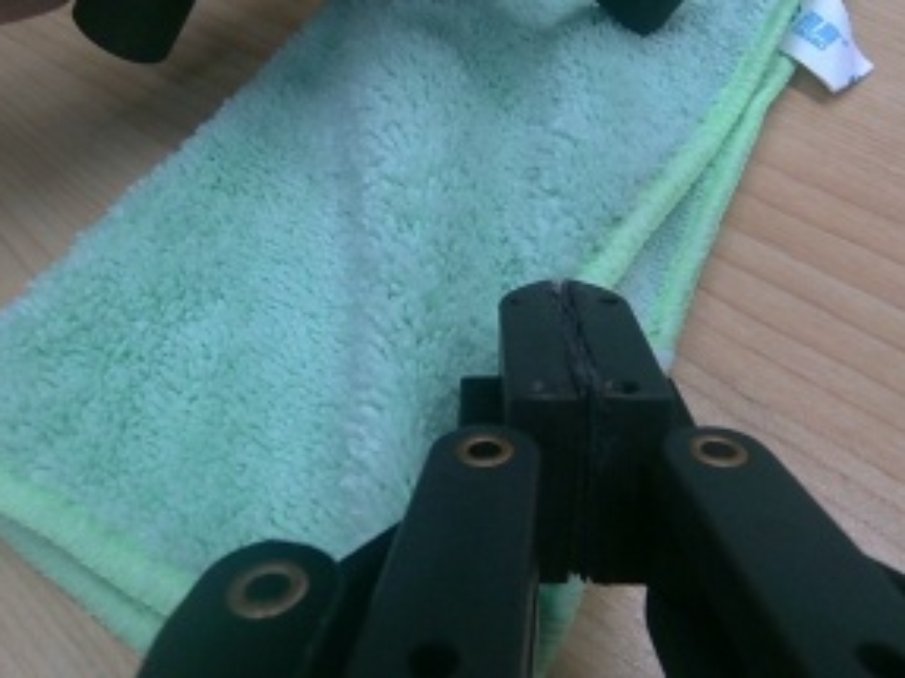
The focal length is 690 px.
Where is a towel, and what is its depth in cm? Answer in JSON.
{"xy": [474, 146], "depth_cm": 15.8}
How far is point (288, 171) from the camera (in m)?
0.153
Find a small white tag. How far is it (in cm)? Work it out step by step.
Pixel: (818, 45)
Edges: (798, 13), (869, 71)
Span in the image = √((869 - 798)² + (71 - 13)²) = 92 px
Real span ≈ 2.3 cm
Depth = focal length × real span / span in the image = 690 × 2.3 / 92 = 17.2 cm
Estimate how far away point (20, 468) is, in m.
0.105
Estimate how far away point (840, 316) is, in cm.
13.6
